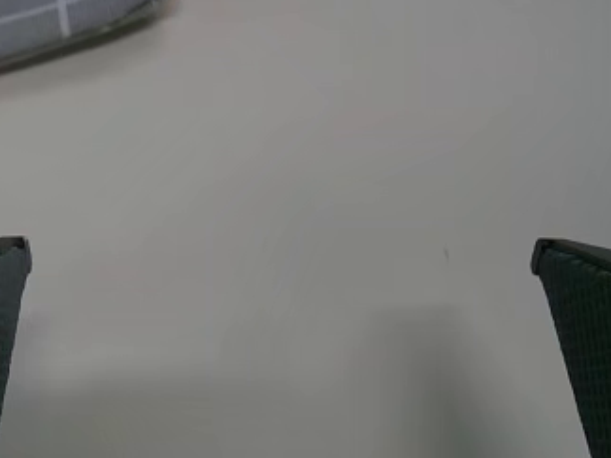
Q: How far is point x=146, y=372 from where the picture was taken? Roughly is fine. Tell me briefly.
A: Around 0.12 m.
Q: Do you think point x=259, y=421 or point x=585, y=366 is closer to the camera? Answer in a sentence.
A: Point x=585, y=366 sits closer.
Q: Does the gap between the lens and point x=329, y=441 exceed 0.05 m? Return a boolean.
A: True
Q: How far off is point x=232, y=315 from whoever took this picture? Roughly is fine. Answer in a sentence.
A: I'd say 0.13 m.
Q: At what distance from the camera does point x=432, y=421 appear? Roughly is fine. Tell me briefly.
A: Roughly 0.12 m.
